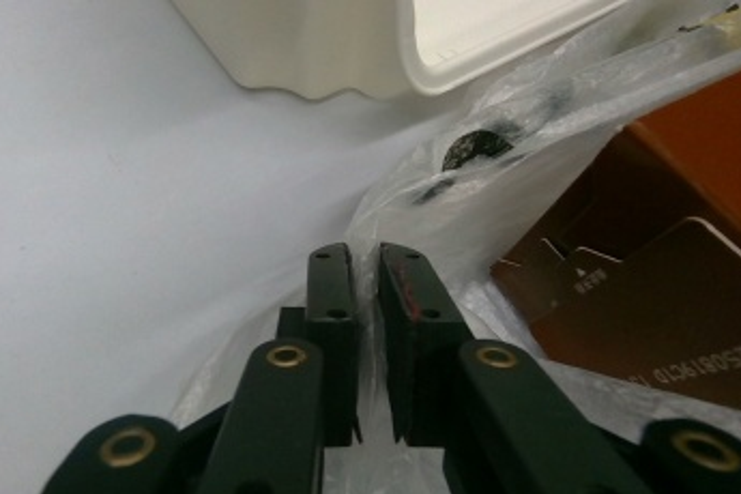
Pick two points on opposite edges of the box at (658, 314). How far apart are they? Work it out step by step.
Actual size ≈ 3.2 cm
Endpoints: (605, 372), (739, 228)
Apparent size = √((739 − 605)² + (372 − 228)²) = 197 px
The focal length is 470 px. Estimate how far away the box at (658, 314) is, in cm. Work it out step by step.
Distance from the camera = focal length × actual size / apparent size = 470 × 3.2 / 197 = 7.6 cm
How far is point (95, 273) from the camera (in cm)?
11.5
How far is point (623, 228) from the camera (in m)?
0.081
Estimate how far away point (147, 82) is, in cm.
14.5
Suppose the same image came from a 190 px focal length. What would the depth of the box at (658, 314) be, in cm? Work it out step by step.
Distance from the camera = focal length × actual size / apparent size = 190 × 3.2 / 197 = 3.1 cm
